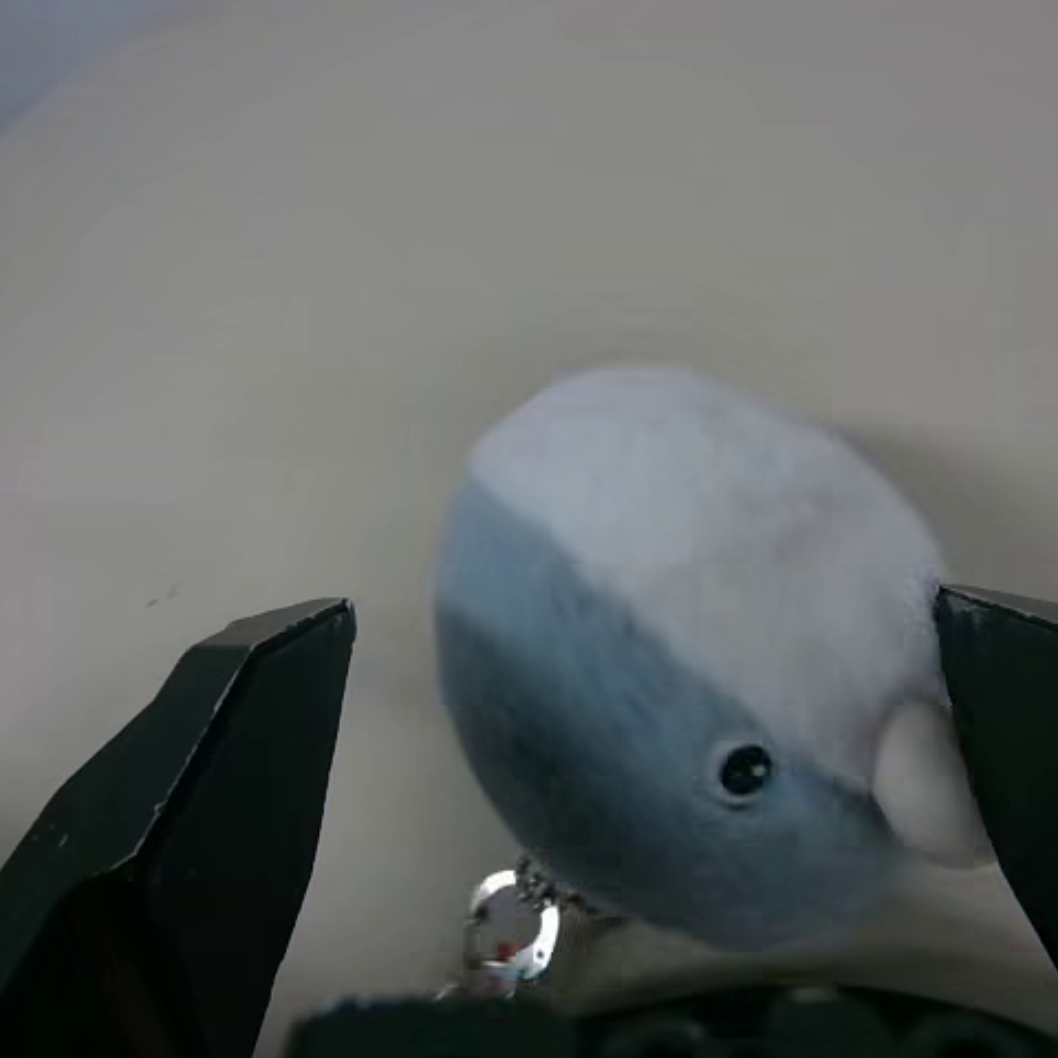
Would a ruler show the grey-and-white fluffy pompom charm at (697, 662) as wider than 0.073m? Answer: no
Compute the depth of the grey-and-white fluffy pompom charm at (697, 662) in camera coordinates. (Unit: m) Just the number. Answer: 0.088
